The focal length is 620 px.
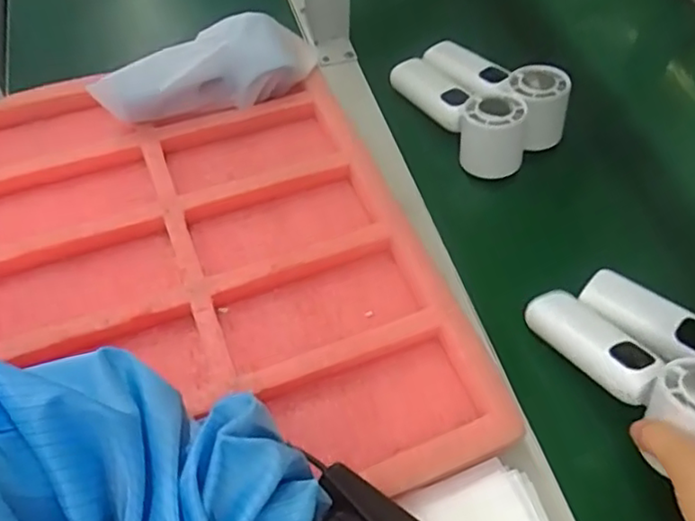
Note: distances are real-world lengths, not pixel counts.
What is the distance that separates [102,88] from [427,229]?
0.293m

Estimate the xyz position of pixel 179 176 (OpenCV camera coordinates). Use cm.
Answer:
(-14.5, -7.2, 53.7)

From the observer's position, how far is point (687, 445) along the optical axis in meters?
0.332

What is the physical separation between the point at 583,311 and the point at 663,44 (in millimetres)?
536

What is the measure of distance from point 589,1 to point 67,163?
0.802 metres

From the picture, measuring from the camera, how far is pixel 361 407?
405 millimetres

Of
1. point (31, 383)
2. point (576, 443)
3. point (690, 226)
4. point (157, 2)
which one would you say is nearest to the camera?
point (31, 383)

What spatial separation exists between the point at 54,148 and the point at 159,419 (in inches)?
12.01

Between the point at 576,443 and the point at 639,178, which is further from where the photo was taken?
the point at 639,178

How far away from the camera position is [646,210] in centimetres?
83.5

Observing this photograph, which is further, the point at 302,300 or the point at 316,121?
the point at 316,121

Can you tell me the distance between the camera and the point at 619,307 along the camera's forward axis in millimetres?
452

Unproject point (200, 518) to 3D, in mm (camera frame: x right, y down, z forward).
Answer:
(-67, 117, 282)

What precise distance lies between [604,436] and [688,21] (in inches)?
23.66

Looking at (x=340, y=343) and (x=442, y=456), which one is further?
(x=340, y=343)

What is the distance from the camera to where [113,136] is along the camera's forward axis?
519 millimetres

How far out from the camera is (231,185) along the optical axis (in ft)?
1.628

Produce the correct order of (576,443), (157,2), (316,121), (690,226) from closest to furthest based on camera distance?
(576,443)
(316,121)
(690,226)
(157,2)

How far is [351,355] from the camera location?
0.414 metres

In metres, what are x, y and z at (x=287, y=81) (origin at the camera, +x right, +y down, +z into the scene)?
(-0.053, -0.158, 0.551)

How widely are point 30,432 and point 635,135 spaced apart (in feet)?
2.664

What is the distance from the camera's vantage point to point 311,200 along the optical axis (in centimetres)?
51.2

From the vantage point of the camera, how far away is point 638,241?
0.832m
